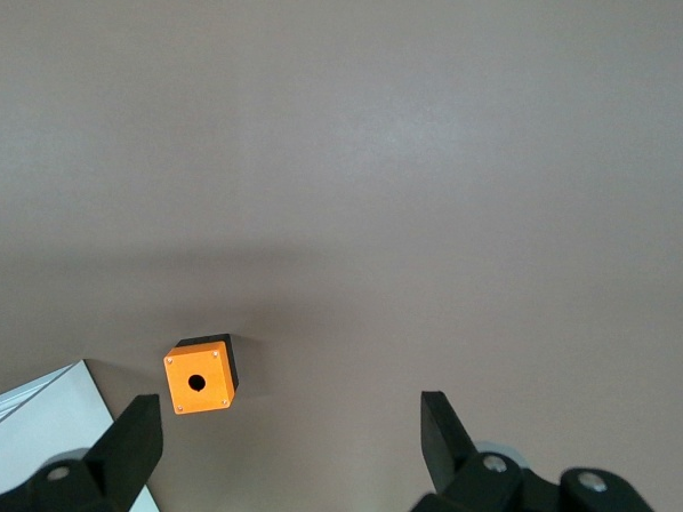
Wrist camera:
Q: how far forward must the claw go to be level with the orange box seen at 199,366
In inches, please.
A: 14.7 in.
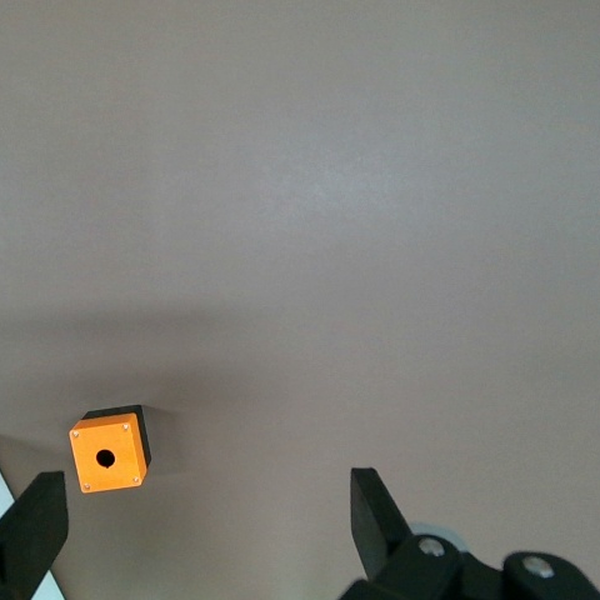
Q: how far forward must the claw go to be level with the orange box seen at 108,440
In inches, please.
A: 14.7 in.
